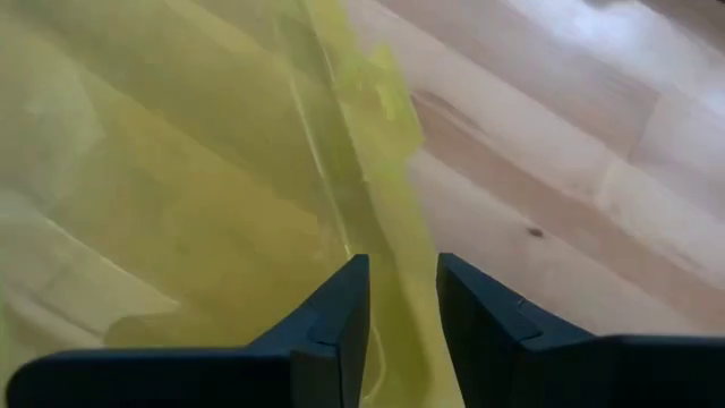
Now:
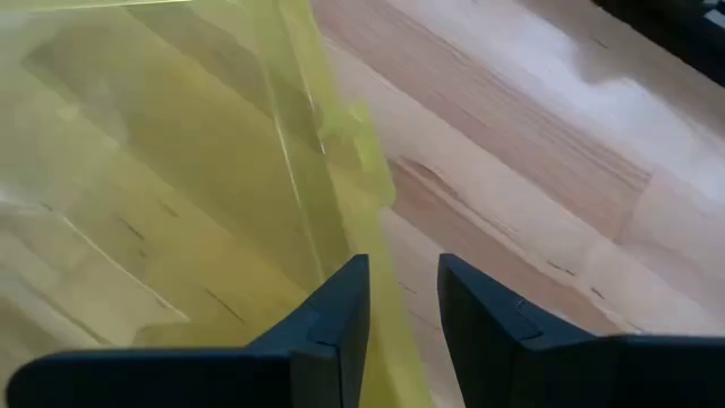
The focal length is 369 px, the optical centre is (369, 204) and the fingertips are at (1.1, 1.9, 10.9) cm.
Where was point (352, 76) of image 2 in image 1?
[363, 12]
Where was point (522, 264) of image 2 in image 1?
[540, 186]
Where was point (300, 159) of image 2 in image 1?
[313, 99]
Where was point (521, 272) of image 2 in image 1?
[540, 194]
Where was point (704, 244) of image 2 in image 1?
[715, 157]
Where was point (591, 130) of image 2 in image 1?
[599, 53]
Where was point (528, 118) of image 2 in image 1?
[537, 44]
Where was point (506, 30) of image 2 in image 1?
out of view
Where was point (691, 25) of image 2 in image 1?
out of view
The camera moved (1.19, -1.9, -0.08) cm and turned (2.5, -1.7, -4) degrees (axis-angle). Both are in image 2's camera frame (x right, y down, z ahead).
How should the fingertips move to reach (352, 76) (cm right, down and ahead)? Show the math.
In image 1: (363, 12)
Lens distortion: small
With the camera's turn undone = (363, 12) rotated by (-2.5, 1.7, 4) degrees = (387, 32)
Parallax in y = 32 - 76 = -44 px
Pixels from centre = 32 - 204 = -172 px
Depth = (focal length * move down - pixels from centre * move ahead) / parallax = (369 * (-1.9) - (-172) * (-0.08)) / (-44) = (-701.1 - 13.76) / (-44) = -714.86 / (-44) = 16.2 cm
Right of the camera = (x - centre x) * depth / focal length = (352 - 369) * 16.2 / 369 = -0.7 cm
Down from the camera = (y - centre y) * depth / focal length = (76 - 204) * 16.2 / 369 = -5.6 cm
Offset = (right, down, depth) - fingertips = (-0.7, -5.6, 16.2) - (1.1, 1.9, 10.9) = (-1.8, -7.5, 5.3) cm
Between the fingers? no
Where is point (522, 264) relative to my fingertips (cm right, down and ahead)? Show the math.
In image 1: (540, 186)
Lens distortion: small
With the camera's turn undone = (540, 186) rotated by (-2.5, 1.7, 4) degrees = (554, 214)
Parallax in y = 214 - 264 = -50 px
Pixels from centre = 214 - 204 = 10 px
Depth = (focal length * move down - pixels from centre * move ahead) / parallax = (369 * (-1.9) - 10 * (-0.08)) / (-50) = (-701.1 - (-0.8)) / (-50) = -700.3 / (-50) = 14.0 cm
Right of the camera = (x - centre x) * depth / focal length = (522 - 369) * 14.0 / 369 = 5.8 cm
Down from the camera = (y - centre y) * depth / focal length = (264 - 204) * 14.0 / 369 = 2.3 cm
Offset = (right, down, depth) - fingertips = (5.8, 2.3, 14.0) - (1.1, 1.9, 10.9) = (4.7, 0.4, 3.1) cm
Between the fingers? no
